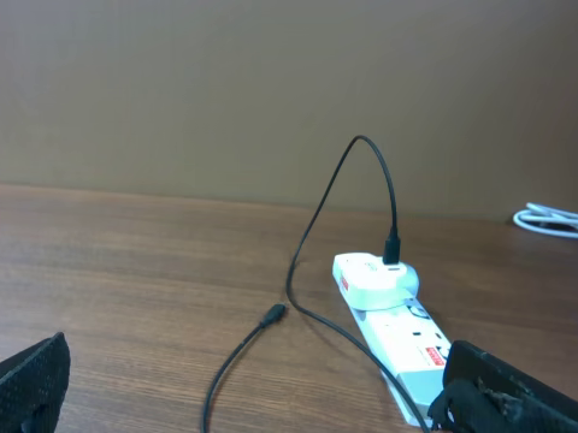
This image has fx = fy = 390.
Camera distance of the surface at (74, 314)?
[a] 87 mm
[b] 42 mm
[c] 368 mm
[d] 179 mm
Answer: c
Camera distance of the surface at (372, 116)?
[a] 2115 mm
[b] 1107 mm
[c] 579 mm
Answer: c
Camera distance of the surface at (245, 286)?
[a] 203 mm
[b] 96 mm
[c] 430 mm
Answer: c
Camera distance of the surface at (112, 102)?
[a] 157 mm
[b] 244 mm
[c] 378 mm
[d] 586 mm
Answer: d
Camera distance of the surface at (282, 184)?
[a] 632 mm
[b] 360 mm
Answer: a
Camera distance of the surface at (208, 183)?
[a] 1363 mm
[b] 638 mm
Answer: b
